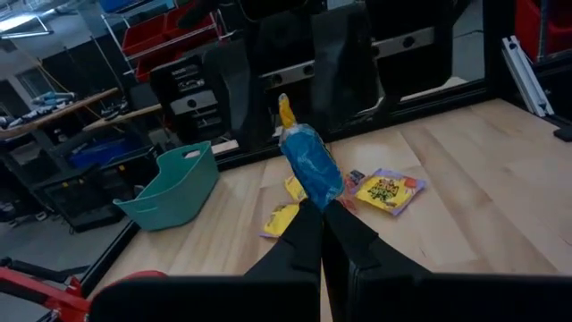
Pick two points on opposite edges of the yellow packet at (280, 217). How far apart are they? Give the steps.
Real span ≈ 6.1 cm
Edges: (267, 236), (291, 204)
Span in the image = √((291 − 267)² + (236 − 204)²) = 40 px
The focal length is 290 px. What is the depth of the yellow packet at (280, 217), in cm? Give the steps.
Depth = focal length × real span / span in the image = 290 × 6.1 / 40 = 44.2 cm
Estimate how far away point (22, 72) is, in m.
3.372
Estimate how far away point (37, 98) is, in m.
3.270
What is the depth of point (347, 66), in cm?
15.3
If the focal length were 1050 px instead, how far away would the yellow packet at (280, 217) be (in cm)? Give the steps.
Depth = focal length × real span / span in the image = 1050 × 6.1 / 40 = 160.1 cm
